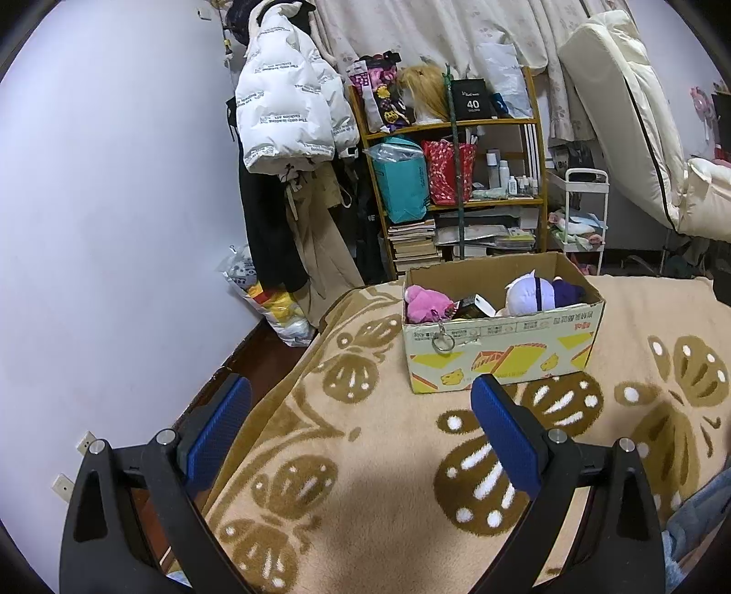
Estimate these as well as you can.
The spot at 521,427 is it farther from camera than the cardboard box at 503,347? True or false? false
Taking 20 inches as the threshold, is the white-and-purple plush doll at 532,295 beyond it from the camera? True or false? false
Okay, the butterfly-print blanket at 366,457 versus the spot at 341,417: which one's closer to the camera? butterfly-print blanket at 366,457
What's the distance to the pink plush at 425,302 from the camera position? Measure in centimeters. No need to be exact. 30
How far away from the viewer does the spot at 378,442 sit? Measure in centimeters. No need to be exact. 30
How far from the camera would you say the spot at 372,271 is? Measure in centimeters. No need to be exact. 126
